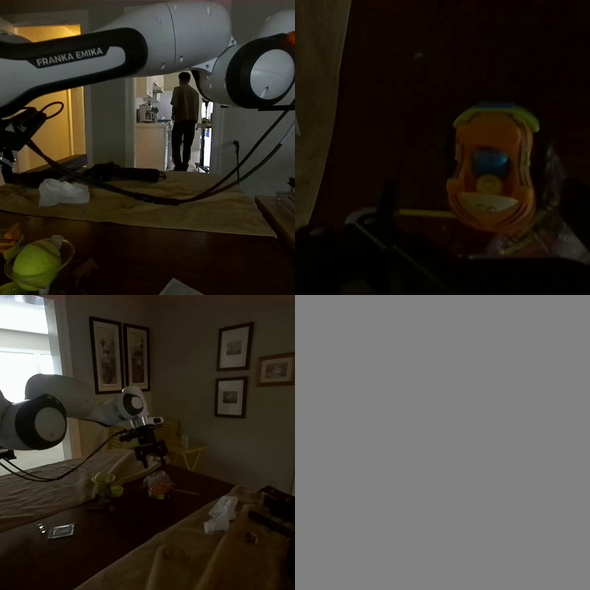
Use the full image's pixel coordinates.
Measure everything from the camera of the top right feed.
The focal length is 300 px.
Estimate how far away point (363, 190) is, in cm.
35.8
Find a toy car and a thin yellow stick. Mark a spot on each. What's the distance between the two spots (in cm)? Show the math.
Toy car: pixel (492, 172), depth ≈ 23.8 cm
Thin yellow stick: pixel (424, 213), depth ≈ 33.1 cm
Offset in the image plane ≈ 7.5 cm
Depth offset = 33.1 - 23.8 = 9.3 cm
Straight-line distance = √(offset in the image plane² + depth offset²) = √(7.5² + 9.3²) = 11.9 cm
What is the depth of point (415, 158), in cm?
32.2
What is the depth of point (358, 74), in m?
0.314
